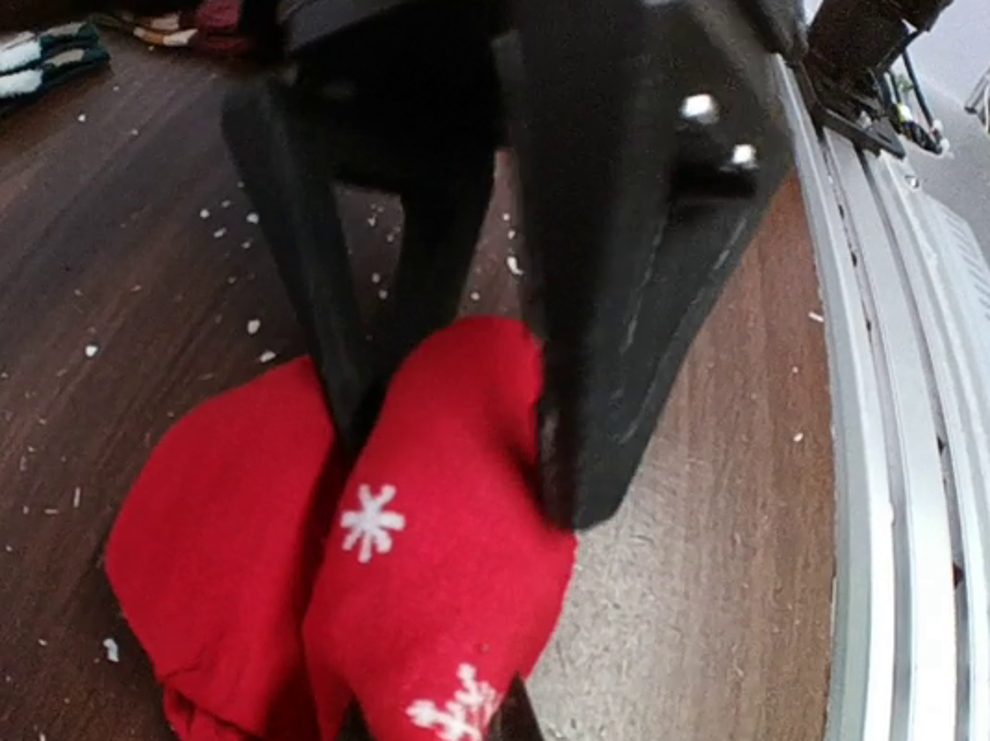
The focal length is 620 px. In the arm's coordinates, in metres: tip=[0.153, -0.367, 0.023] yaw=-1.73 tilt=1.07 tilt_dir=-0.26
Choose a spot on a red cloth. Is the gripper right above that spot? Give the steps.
Red cloth: pixel (445, 571)
Where the gripper would land: (437, 694)
Offset right in the image: about -0.003 m
Offset up in the image: about 0.015 m
Image right, in the arm's axes = (cos(yaw), sin(yaw)) = (cos(-1.73), sin(-1.73)) = (-0.159, -0.987)
Image up, in the arm's axes = (-sin(yaw), cos(yaw)) = (0.987, -0.159)
Move = offset right * image right + offset up * image up = -0.003 * (-0.159, -0.987) + 0.015 * (0.987, -0.159) = (0.015, 0.001) m
New position = tip + move = (0.153, -0.367) + (0.015, 0.001) = (0.168, -0.366) m
Length of the move = sqrt(0.015^2 + 0.001^2) = 0.015 m
Lined up (within 0.02 m)? 0.015 < 0.02, so yes
